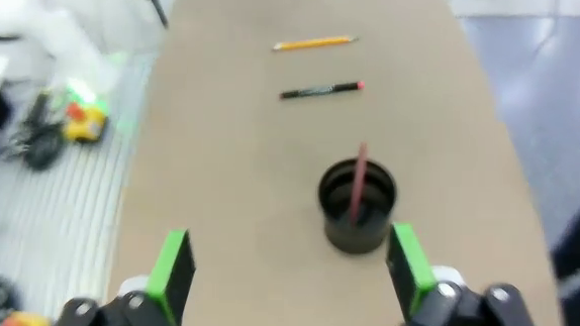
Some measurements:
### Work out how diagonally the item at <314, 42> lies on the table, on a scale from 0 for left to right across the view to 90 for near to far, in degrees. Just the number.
0

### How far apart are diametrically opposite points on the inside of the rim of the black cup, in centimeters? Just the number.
8

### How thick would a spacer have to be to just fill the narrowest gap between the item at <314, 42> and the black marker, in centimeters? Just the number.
11

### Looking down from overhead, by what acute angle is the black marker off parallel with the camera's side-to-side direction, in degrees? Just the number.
2

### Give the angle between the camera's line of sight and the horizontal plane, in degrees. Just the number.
59

